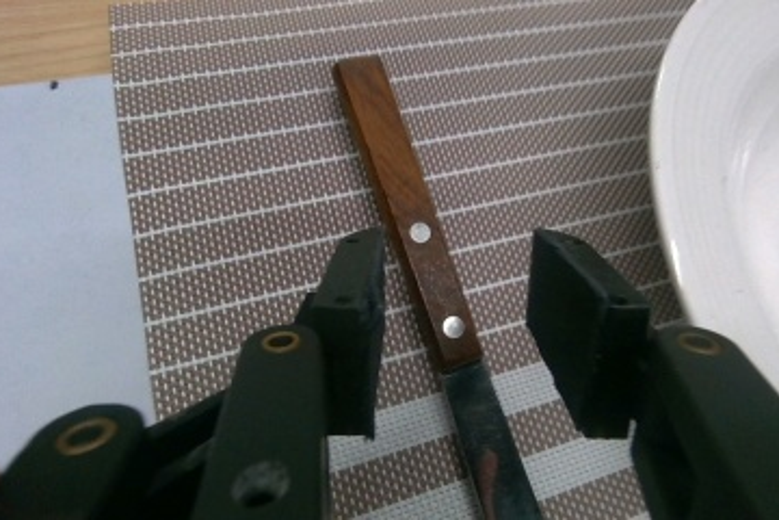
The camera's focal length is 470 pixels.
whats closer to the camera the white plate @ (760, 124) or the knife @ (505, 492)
the knife

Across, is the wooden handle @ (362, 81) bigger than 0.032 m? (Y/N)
N

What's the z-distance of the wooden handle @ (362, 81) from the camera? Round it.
approx. 14 cm

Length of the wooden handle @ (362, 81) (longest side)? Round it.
approx. 10 cm

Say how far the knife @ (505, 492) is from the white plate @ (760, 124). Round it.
approx. 14 cm

